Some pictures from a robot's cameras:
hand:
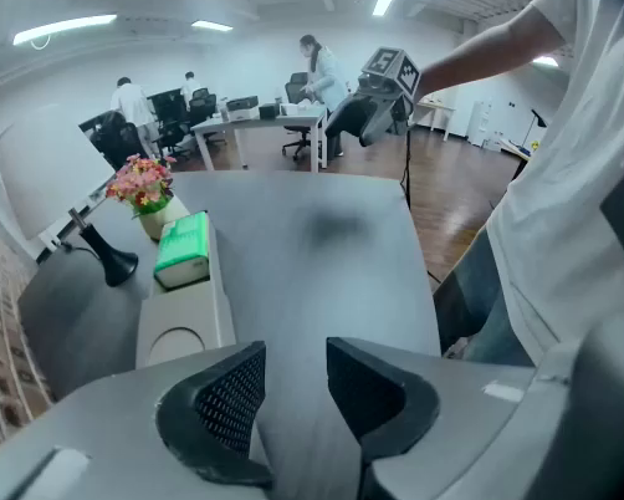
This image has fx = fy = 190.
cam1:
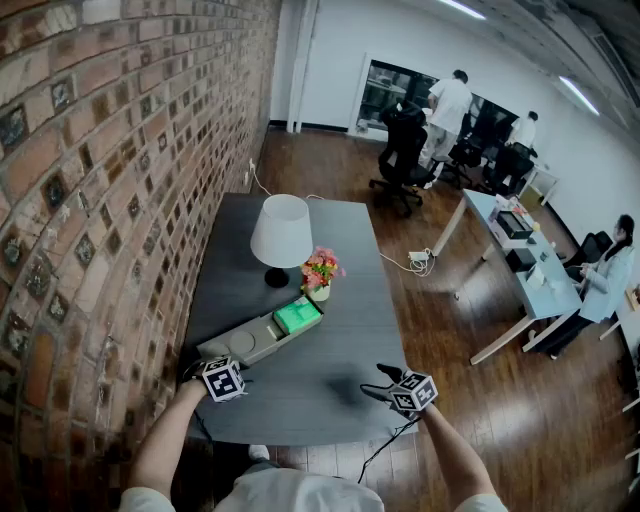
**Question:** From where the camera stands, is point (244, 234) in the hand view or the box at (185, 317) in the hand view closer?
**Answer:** It's the box at (185, 317) in the hand view.

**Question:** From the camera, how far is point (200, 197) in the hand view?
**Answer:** Looks like 505 millimetres.

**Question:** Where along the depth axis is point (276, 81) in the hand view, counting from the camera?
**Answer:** It's 3160 millimetres away.

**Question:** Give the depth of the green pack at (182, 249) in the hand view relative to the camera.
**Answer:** That's 267 millimetres.

